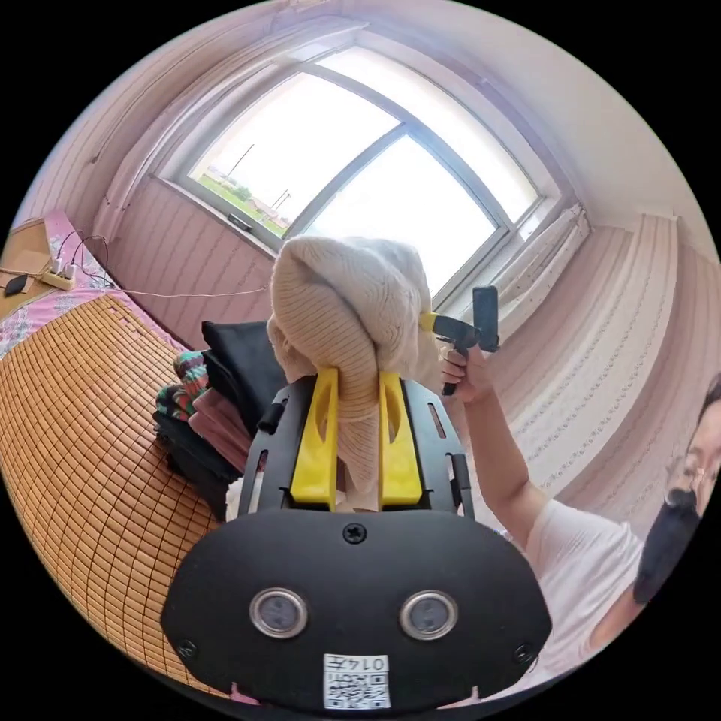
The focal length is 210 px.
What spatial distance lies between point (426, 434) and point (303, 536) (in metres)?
0.059

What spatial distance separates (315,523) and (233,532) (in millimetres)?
24

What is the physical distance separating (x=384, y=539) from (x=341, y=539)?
1.1cm

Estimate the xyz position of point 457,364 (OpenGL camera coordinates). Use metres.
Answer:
(0.151, 0.006, -0.325)

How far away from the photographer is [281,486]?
6.1 cm

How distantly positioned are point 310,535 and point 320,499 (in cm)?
1.6

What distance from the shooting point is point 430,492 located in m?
0.061

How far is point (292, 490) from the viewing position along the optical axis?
0.199 ft

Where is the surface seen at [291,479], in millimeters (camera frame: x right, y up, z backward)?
(-25, -38, -64)

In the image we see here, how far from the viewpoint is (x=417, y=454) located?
0.074 m

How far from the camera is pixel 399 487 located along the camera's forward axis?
63 millimetres

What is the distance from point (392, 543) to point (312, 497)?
0.096ft

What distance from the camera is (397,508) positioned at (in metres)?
0.060

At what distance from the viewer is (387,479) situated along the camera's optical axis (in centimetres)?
6.6

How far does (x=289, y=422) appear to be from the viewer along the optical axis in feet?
0.273

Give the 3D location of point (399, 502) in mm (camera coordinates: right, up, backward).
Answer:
(11, -44, -60)

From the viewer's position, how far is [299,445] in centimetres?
7.5
